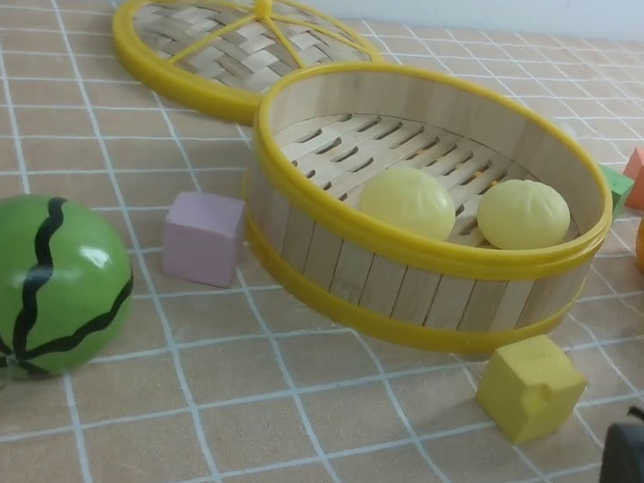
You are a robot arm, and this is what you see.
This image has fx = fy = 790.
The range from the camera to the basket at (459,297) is 40.8cm.
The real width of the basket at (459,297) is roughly 19.3cm.
